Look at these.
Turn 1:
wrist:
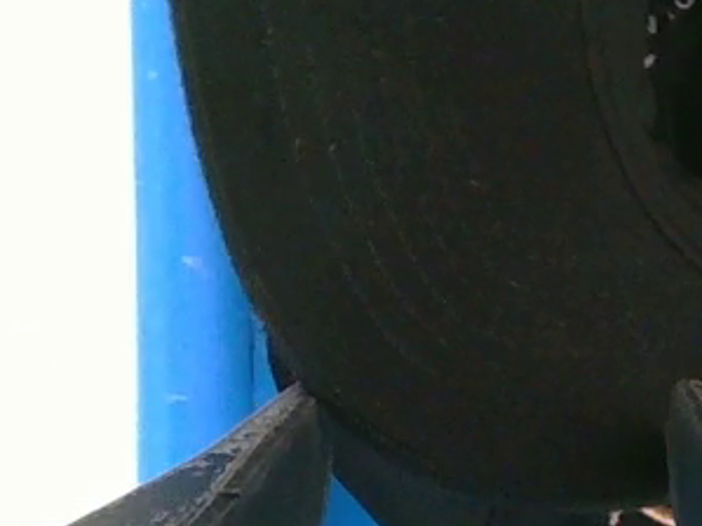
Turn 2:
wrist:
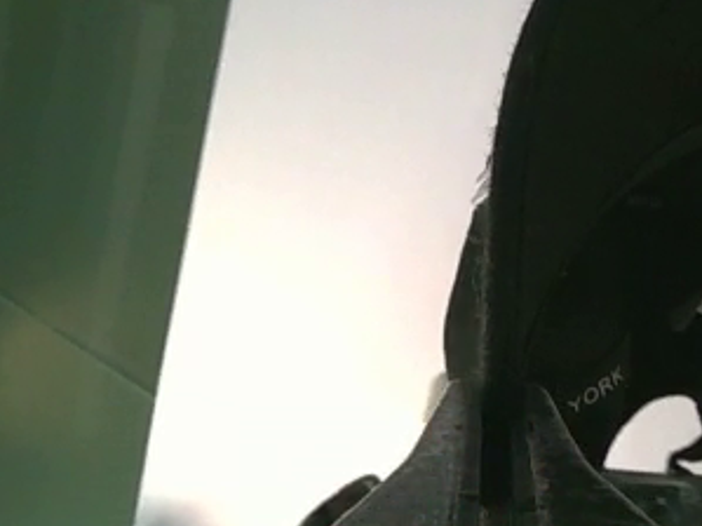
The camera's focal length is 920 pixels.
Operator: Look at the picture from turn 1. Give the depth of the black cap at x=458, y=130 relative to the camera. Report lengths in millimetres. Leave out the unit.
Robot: 152
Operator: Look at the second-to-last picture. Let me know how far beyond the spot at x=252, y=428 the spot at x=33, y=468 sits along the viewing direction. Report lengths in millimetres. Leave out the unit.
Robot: 148
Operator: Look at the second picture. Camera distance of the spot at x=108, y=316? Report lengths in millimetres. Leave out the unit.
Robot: 1369
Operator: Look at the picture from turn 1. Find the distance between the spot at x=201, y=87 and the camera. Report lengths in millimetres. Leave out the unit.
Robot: 140
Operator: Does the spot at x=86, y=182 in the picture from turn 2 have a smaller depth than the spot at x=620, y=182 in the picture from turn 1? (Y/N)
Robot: N.
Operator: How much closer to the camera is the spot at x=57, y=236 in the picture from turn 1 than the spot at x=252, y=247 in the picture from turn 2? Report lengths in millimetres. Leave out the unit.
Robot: 633
